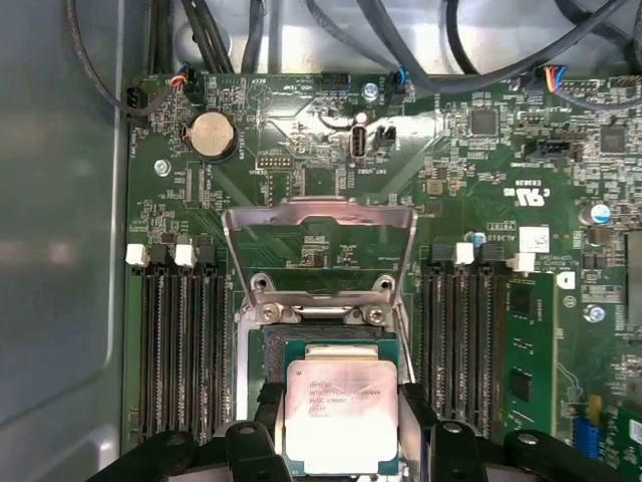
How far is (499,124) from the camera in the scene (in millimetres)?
179

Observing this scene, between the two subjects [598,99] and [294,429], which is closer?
[294,429]

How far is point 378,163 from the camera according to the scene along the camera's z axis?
0.180 m

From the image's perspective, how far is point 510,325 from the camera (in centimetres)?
16.4

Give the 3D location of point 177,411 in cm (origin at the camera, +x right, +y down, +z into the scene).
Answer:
(-6.3, 7.4, 17.6)

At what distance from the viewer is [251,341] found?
176 millimetres

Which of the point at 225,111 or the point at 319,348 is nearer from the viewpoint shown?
the point at 319,348

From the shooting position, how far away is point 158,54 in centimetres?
19.7

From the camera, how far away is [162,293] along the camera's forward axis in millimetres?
177

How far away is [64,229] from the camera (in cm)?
14.3

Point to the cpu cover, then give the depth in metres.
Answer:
[318, 210], 0.177 metres

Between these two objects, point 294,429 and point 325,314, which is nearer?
point 294,429

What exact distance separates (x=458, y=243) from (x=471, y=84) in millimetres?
70

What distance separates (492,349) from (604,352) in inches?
2.02

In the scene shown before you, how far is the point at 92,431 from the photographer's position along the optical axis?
0.532 ft

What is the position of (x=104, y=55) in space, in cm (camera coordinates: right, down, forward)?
(-9.0, -8.0, 16.5)

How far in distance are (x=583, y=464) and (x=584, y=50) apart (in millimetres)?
186

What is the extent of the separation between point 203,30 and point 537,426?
22.6 centimetres
